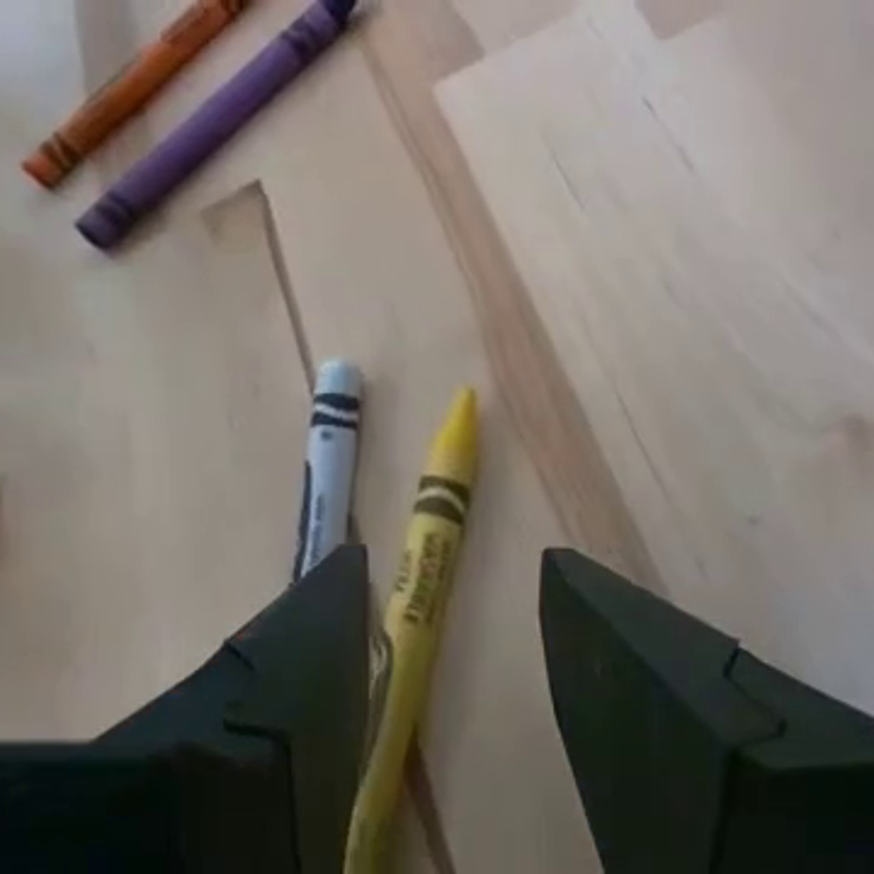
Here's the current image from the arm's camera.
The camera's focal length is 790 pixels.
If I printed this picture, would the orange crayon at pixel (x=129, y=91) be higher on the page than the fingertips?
Yes.
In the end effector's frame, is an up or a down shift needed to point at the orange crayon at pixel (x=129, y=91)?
up
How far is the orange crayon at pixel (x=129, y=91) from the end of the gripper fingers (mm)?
166
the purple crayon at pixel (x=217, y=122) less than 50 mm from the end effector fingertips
No.
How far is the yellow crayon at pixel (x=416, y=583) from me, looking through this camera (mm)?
125
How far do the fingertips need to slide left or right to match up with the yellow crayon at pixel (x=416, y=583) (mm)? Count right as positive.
-5
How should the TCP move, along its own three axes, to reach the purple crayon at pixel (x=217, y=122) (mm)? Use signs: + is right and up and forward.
-51, 64, 107
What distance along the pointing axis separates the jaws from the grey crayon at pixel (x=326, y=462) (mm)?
33
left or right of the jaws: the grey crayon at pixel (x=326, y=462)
left
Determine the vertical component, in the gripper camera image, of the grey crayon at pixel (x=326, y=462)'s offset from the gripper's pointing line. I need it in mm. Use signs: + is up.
5
